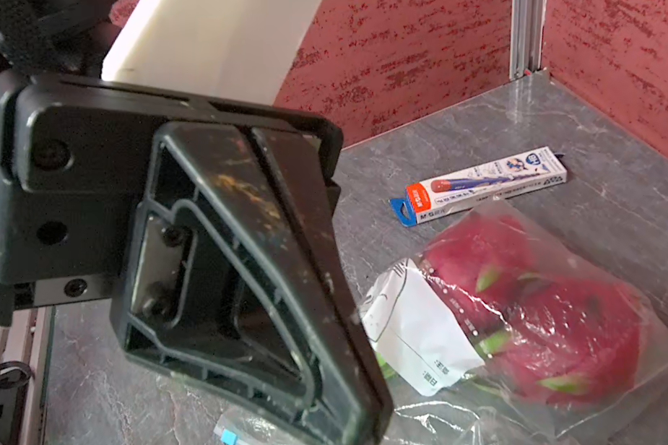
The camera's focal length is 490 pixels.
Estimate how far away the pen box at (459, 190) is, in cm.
57.4
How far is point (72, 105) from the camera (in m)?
0.107
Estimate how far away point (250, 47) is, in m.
0.136
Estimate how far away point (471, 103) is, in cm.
70.9
